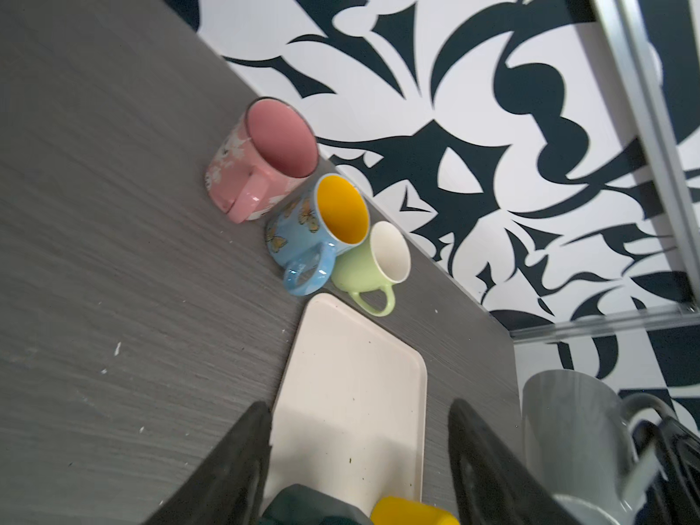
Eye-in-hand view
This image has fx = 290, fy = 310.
* **the mug @ 572,436 range from camera:** 224 millimetres
* **pixel 113,64 range from camera:** 323 millimetres
* **pixel 423,418 range from camera:** 489 millimetres
* **pixel 564,74 range from camera:** 385 millimetres
* **pixel 198,179 range from camera:** 354 millimetres
* **pixel 178,106 range from camera:** 360 millimetres
* **pixel 264,390 observed depth:** 340 millimetres
* **pixel 33,400 depth:** 226 millimetres
